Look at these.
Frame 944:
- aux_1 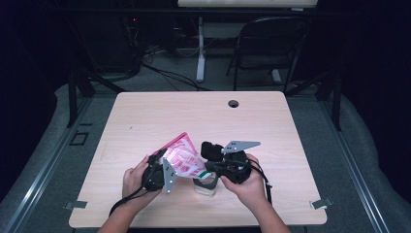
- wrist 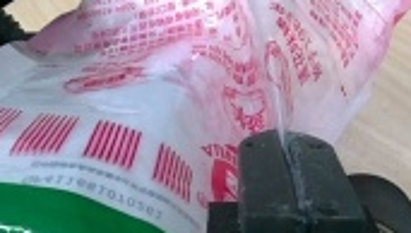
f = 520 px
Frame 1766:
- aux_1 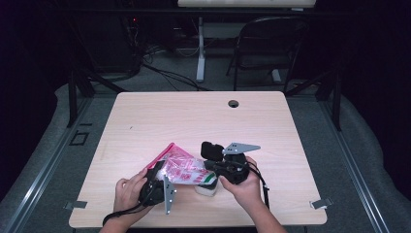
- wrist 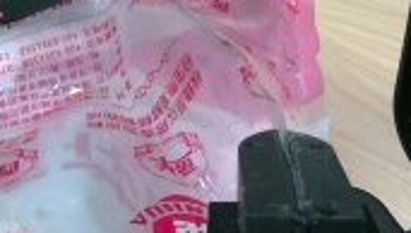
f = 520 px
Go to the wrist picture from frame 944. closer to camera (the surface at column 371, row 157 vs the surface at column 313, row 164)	surface at column 313, row 164
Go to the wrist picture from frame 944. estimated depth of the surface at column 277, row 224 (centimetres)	7.8
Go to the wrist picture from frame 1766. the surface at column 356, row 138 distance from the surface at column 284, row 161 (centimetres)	19.0
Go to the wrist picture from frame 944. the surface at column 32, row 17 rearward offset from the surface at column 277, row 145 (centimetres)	35.3
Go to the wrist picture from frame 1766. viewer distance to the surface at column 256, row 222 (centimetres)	7.8
